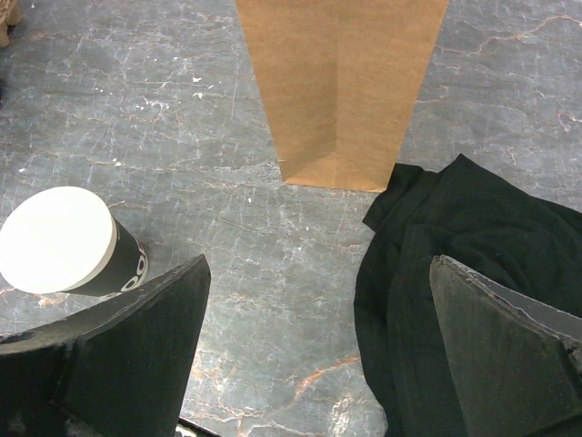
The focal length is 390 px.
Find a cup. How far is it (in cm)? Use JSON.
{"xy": [68, 250], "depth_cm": 30.7}
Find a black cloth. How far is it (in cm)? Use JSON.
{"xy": [572, 259], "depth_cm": 34.6}
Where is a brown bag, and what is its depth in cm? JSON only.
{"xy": [339, 50], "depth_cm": 25.8}
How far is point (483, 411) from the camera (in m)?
0.102
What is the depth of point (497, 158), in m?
0.466
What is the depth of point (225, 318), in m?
0.397
